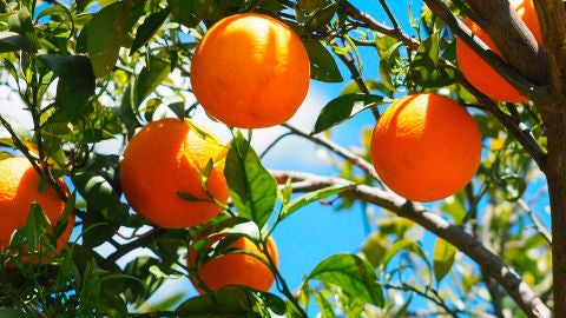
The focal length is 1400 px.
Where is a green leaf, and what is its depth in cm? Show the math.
Pixel: (249, 183)
Endpoints: (238, 131), (262, 226)
Size in pixels = √((262 − 238)² + (226 − 131)²) = 98 px
Real size ≈ 6.9 cm
Depth = focal length × real size / size in pixels = 1400 × 6.9 / 98 = 98.6 cm
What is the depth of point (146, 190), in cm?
102.7
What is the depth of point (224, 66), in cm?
85.6
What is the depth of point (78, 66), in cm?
94.1
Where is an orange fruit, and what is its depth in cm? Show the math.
Pixel: (250, 71)
Endpoints: (192, 60), (308, 81)
Size in pixels = √((308 − 192)² + (81 − 60)²) = 118 px
Real size ≈ 7.2 cm
Depth = focal length × real size / size in pixels = 1400 × 7.2 / 118 = 85.4 cm
